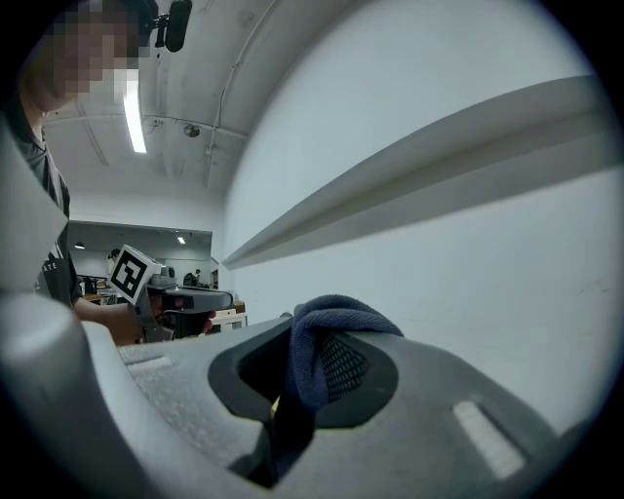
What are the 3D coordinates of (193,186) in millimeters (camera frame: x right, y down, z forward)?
(-2504, -1266, 2585)

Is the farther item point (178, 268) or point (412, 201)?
point (178, 268)

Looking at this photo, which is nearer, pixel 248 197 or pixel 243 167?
pixel 248 197

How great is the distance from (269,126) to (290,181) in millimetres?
817

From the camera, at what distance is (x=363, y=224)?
1.701 feet

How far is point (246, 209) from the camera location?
3.976 ft

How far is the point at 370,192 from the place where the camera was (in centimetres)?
49.3

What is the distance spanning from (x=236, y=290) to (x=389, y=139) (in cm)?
251.9

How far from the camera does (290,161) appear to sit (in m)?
0.659

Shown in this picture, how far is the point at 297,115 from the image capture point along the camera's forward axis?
2.136 ft

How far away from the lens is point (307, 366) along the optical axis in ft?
0.269

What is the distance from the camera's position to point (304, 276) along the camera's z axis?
78.1 cm

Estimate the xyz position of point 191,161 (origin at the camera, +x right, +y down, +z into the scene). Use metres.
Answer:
(-2.189, -1.561, 2.085)

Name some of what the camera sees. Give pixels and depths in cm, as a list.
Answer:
- cloth (306,365): 8.2 cm

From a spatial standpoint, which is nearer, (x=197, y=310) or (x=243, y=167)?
(x=197, y=310)

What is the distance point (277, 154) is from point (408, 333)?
3.439 feet

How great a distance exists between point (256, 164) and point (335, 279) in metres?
1.112

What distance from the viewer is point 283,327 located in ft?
0.282
